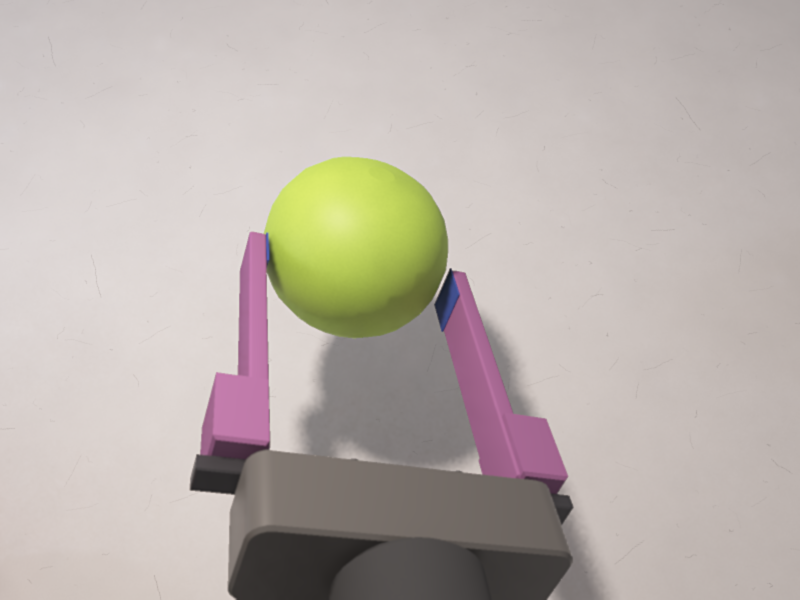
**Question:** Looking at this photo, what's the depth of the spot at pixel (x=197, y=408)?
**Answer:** 452 millimeters

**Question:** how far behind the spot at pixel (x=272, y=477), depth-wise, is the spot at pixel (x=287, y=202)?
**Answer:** 109 millimeters

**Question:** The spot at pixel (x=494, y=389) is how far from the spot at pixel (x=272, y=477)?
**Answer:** 104 millimeters

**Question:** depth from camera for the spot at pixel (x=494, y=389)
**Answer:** 307 millimeters

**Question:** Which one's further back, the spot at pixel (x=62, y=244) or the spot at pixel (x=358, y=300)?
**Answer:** The spot at pixel (x=62, y=244)

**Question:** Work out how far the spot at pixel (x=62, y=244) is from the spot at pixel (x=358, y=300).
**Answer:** 258 millimeters

